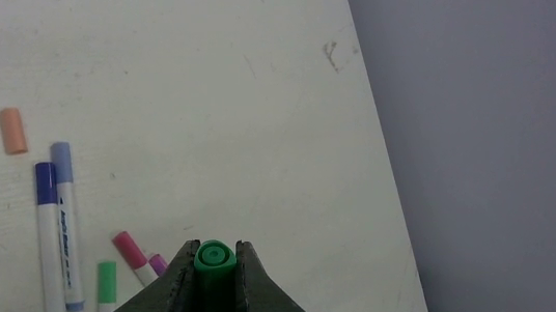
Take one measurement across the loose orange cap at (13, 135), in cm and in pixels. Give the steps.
Real size ≈ 3.2 cm
Edges: (7, 108), (17, 154)
Size in the image = √((17 − 7)² + (154 − 108)²) = 47 px
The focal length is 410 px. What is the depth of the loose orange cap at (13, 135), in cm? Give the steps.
Depth = focal length × real size / size in the image = 410 × 3.2 / 47 = 27.9 cm
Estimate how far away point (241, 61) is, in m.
0.450
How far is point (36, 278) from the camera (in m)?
0.277
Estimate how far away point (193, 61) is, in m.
0.404
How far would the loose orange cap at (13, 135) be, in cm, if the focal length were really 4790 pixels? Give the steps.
Depth = focal length × real size / size in the image = 4790 × 3.2 / 47 = 326.1 cm
